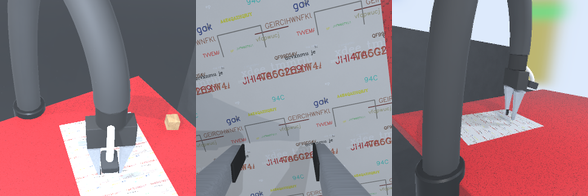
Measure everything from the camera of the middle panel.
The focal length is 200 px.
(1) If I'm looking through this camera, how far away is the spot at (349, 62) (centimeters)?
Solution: approximately 12.6 centimeters
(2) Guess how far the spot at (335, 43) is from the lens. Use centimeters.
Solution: approximately 12.4 centimeters
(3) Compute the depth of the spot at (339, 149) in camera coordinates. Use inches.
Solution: approximately 5.6 inches
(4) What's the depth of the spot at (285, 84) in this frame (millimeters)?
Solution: approximately 132 millimeters
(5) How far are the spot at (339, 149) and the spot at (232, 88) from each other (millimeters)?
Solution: approximately 83 millimeters
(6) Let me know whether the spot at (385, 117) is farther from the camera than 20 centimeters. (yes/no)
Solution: no
